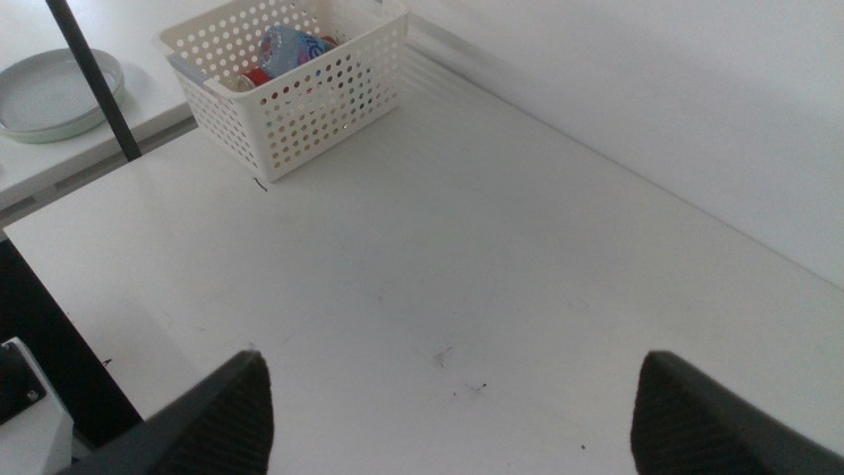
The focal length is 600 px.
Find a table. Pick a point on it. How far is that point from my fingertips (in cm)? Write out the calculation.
Where the fingertips would meet: pixel (454, 395), depth ≈ 11.9 cm
Table: pixel (529, 264), depth ≈ 68.4 cm
Forward = object depth - fingertip depth = 68.4 - 11.9 = 56.5 cm
Right of the fingertips ≈ 11.7 cm
Down from the fingertips ≈ 0.0 cm
Total distance = sqrt(forward^2 + right^2 + down^2) = sqrt(56.5^2 + 11.7^2 + 0.0^2) = 57.7 cm
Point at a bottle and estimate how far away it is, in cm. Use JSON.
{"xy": [286, 48], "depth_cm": 77.7}
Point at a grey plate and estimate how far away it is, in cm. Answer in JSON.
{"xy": [60, 91], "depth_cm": 85.0}
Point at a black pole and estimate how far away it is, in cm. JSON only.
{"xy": [98, 86], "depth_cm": 68.5}
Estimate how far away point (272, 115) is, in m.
0.672
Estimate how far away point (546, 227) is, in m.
0.722
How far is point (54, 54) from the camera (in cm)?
89.0
